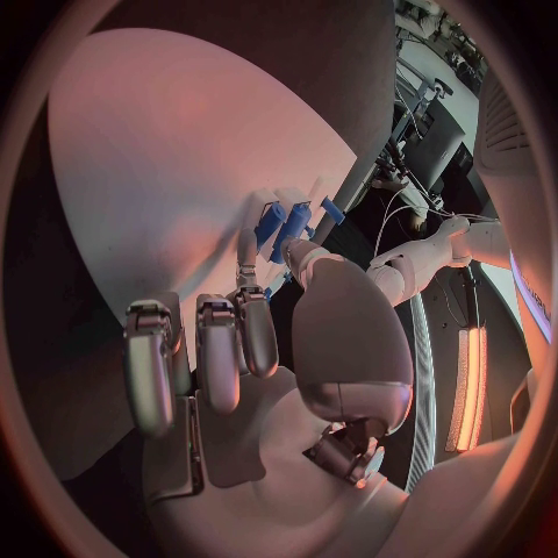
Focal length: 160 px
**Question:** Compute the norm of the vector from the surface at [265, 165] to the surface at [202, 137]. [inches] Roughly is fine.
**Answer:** 2 inches

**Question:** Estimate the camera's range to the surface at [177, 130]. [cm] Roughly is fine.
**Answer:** 5 centimetres

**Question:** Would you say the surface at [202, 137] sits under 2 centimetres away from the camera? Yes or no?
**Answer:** no

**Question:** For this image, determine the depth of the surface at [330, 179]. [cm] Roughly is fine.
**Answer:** 21 centimetres

